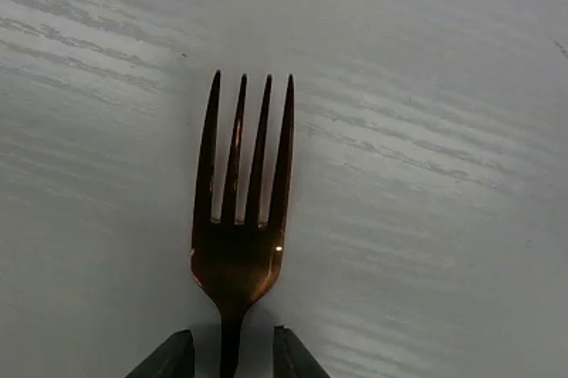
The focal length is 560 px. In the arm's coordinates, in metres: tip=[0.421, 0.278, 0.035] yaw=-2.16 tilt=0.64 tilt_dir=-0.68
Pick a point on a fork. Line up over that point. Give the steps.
Fork: pixel (236, 256)
Spot straight below the gripper: (233, 340)
Error right in the picture ≈ 0.001 m
Error up in the picture ≈ 0.024 m
Picture right, in the arm's axes = (cos(yaw), sin(yaw)) = (cos(-2.16), sin(-2.16)) = (-0.556, -0.831)
Picture up, in the arm's axes = (-sin(yaw), cos(yaw)) = (0.831, -0.556)
Move = error right * picture right + error up * picture up = 0.001 * (-0.556, -0.831) + 0.024 * (0.831, -0.556) = (0.019, -0.014) m
Goal = tip + move = (0.421, 0.278) + (0.019, -0.014) = (0.440, 0.264) m
Length of the move = sqrt(0.019^2 + (-0.014)^2) = 0.024 m
Already lined up (within 0.02 m)? 0.024 >= 0.02, so no
